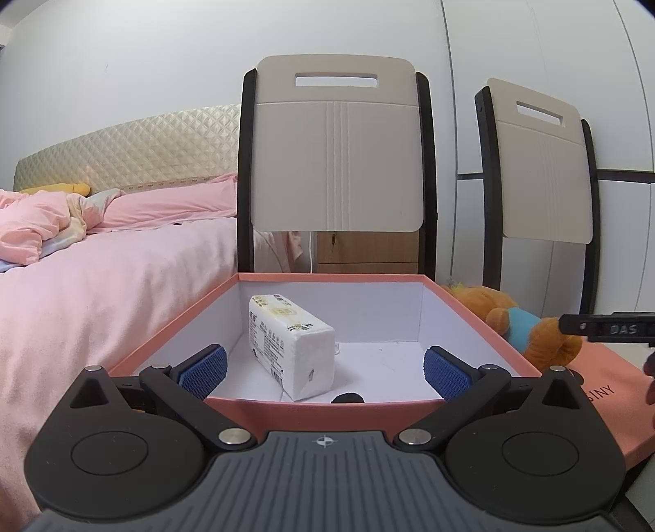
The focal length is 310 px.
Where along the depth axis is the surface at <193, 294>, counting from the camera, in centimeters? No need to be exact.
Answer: roughly 34 cm
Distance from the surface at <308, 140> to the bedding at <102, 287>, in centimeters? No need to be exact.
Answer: roughly 39 cm
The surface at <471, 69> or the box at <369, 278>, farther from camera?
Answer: the surface at <471, 69>
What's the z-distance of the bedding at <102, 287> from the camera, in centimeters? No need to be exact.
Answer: roughly 23 cm
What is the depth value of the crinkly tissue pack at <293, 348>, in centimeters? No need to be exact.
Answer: roughly 32 cm
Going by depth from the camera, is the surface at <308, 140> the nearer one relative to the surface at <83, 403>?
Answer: no
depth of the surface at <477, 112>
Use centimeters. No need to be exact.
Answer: roughly 49 cm
